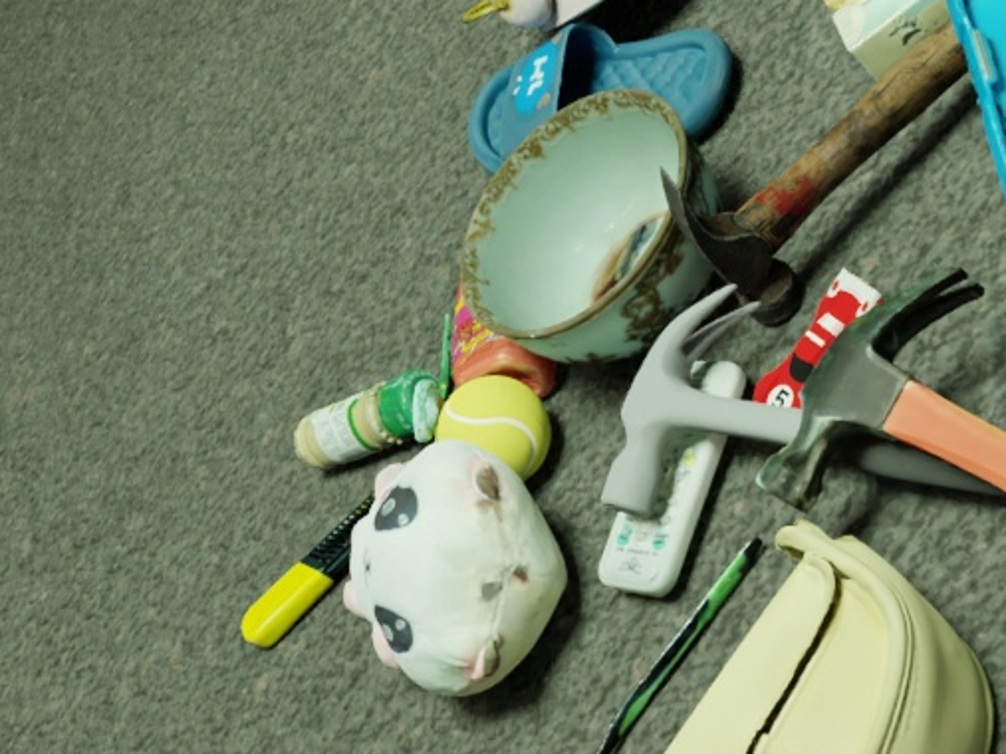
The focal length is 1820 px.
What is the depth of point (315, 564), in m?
1.12
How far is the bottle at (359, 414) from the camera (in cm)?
115.5
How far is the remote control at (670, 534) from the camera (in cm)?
97.3
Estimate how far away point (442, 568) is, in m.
0.96
